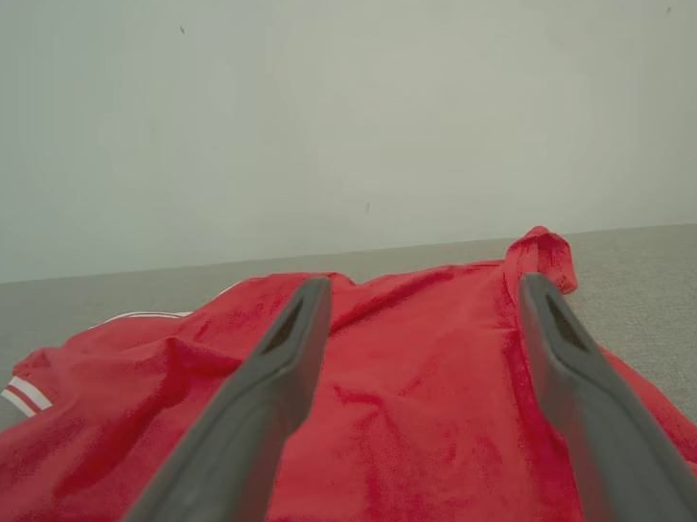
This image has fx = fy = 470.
1. How far does the spot at pixel x=18, y=11 lie from the point of view of this shot? No need to be exact. Tell me briefly.
67 cm.
2. what is distance between the spot at pixel x=18, y=11 and the spot at pixel x=584, y=211
No need to be exact. Tell me briefly.
roughly 77 cm
3. Along the camera's depth axis, how much farther is the spot at pixel x=322, y=188 than the spot at pixel x=567, y=111? No need to be exact. Tell me briefly.
The spot at pixel x=322, y=188 is 12 cm farther back.
4. the spot at pixel x=584, y=211 or the spot at pixel x=143, y=395 nearer to camera
Tell me briefly.
Closer: the spot at pixel x=143, y=395
